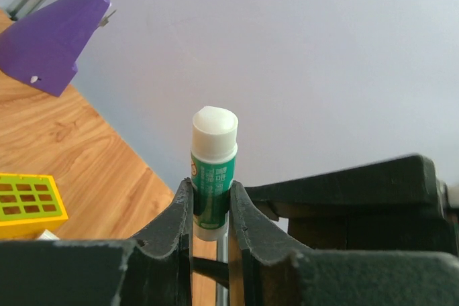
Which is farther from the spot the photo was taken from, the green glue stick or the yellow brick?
the yellow brick
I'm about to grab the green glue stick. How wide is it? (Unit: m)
about 0.018 meters
